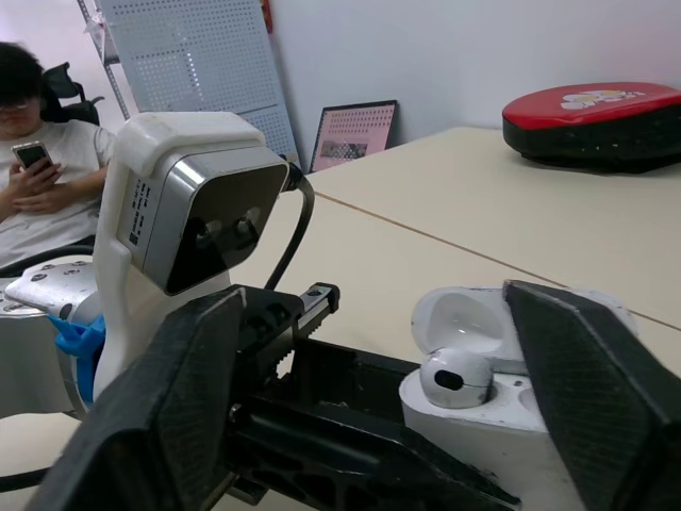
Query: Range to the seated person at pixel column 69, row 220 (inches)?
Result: 40.0 inches
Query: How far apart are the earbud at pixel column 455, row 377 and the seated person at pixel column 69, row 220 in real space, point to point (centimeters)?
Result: 116.8 centimeters
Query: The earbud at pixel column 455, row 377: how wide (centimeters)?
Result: 1.6 centimeters
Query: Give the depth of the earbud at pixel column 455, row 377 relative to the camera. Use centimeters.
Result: 9.2 centimeters
